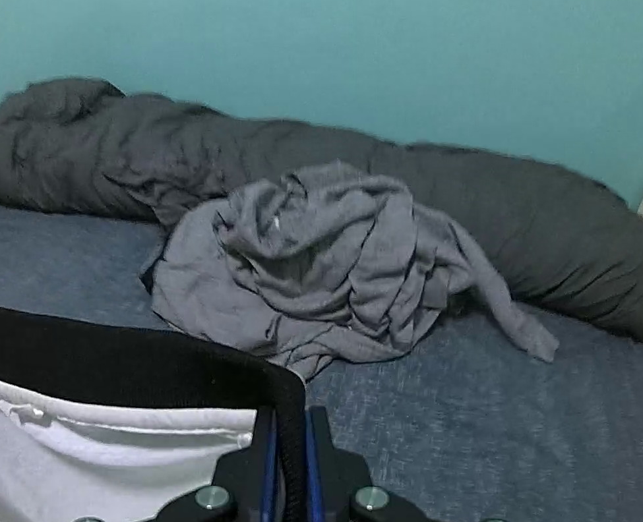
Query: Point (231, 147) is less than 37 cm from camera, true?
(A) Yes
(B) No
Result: B
